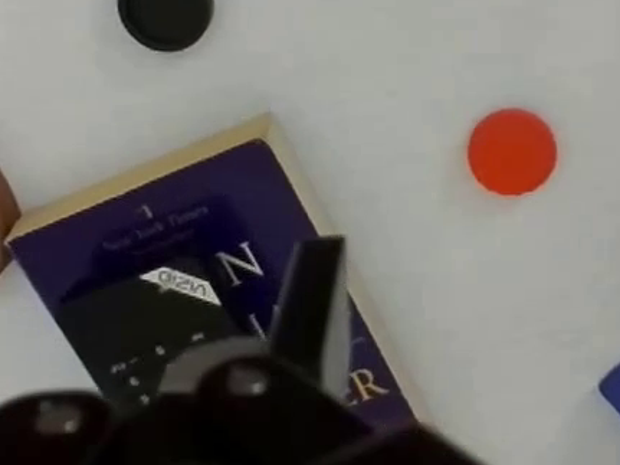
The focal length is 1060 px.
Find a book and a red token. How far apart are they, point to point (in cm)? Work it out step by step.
Book: at (204, 215), depth: about 36.2 cm
Red token: at (511, 138), depth: about 38.0 cm
Offset in the image plane: about 10.9 cm
Depth offset = 38.0 - 36.2 = 1.8 cm
Total distance = sqrt(offset in the image plane^2 + depth offset^2) = sqrt(10.9^2 + 1.8^2) = 11.0 cm
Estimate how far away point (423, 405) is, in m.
0.422
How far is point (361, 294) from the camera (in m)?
0.398
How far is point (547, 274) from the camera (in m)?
0.401
